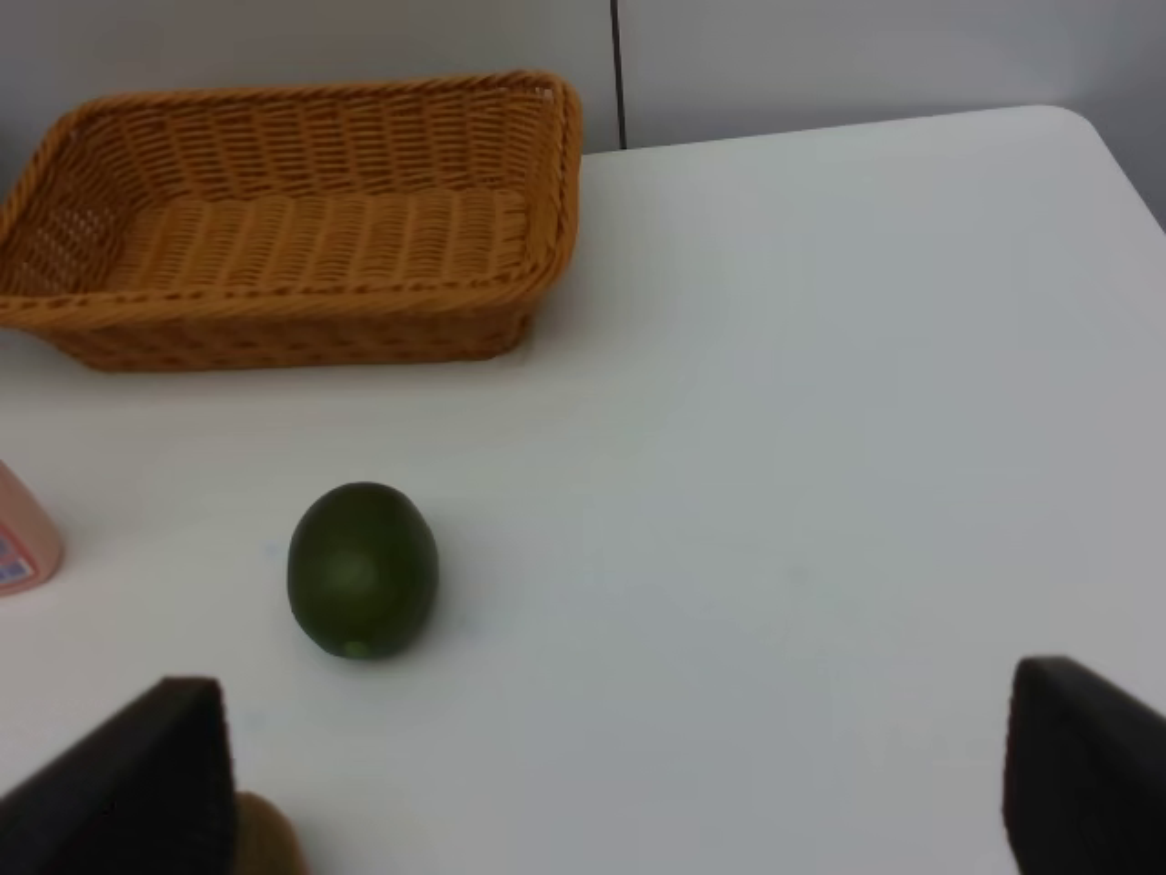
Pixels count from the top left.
The green avocado and the empty orange basket: which of them is farther from the lens? -> The empty orange basket is farther.
Is the green avocado small enough across to fit a 10 centimeters opening? Reply YES or NO. -> YES.
